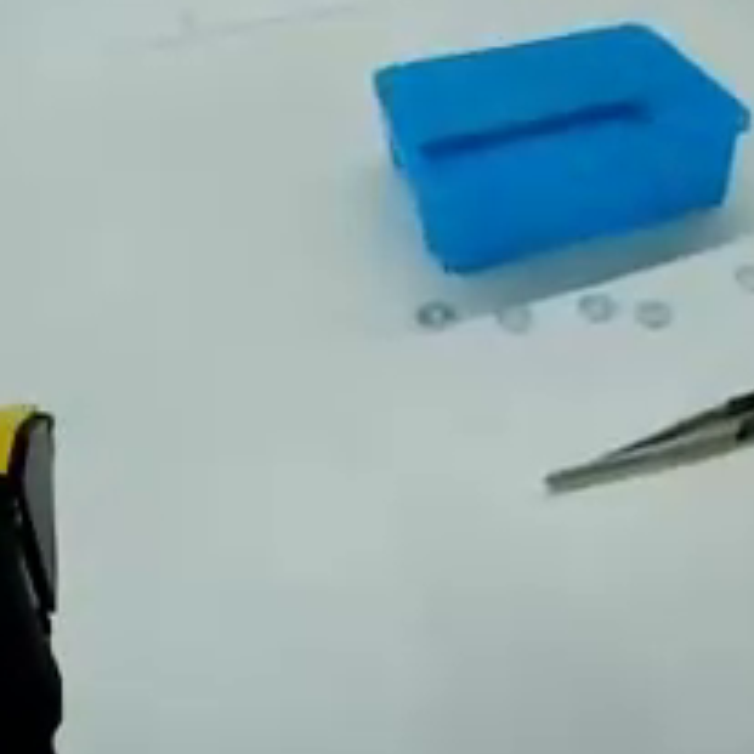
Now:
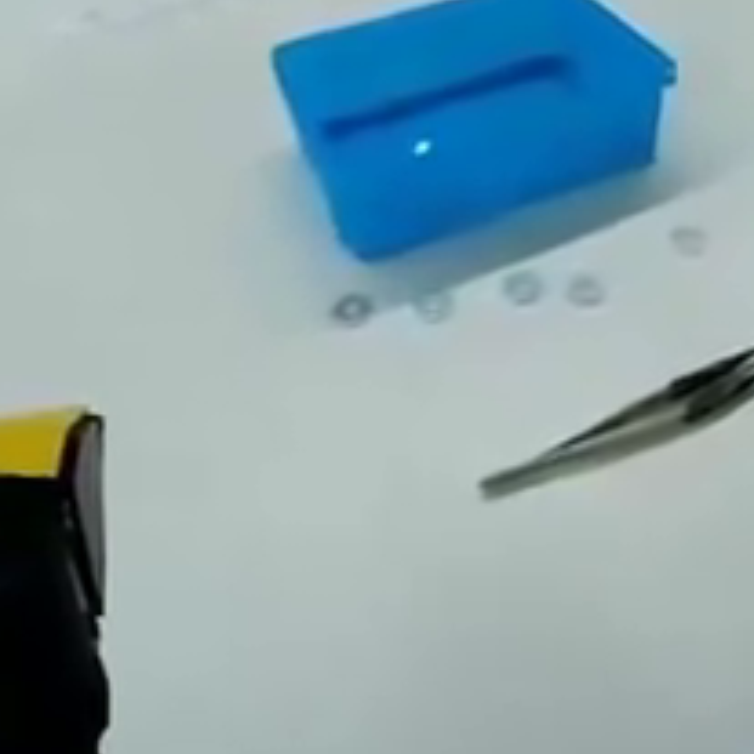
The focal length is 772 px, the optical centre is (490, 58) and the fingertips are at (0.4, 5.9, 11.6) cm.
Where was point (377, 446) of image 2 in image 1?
[446, 442]
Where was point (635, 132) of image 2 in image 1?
[709, 174]
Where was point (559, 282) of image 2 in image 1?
[629, 305]
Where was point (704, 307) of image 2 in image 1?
out of view
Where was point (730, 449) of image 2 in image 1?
out of view
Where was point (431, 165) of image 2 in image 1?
[519, 190]
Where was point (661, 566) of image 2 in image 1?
[704, 568]
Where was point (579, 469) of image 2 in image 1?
[637, 473]
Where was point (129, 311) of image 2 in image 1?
[207, 304]
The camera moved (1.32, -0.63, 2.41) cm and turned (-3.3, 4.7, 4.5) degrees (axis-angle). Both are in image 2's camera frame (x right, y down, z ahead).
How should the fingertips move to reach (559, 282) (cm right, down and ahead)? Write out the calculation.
Same point in image 1: (629, 305)
Lens distortion: too large to triangulate
Depth ≈ 30.6 cm
Right of the camera ≈ 2.8 cm
Down from the camera ≈ 9.2 cm
Offset = (right, down, depth) − fingertips = (2.8, 9.2, 30.6) − (0.4, 5.9, 11.6) = (2.4, 3.3, 19.0) cm
Would closing now pinch that exact spot? no
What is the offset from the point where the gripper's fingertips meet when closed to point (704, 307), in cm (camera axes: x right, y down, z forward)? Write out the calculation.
Same point in image 1: out of view, so can't triangulate
Depth ≈ 28.9 cm
Right of the camera ≈ 8.6 cm
Down from the camera ≈ 10.0 cm
Offset = (right, down, depth) − fingertips = (8.6, 10.0, 28.9) − (0.4, 5.9, 11.6) = (8.2, 4.1, 17.3) cm
Would closing now pinch that exact spot? no
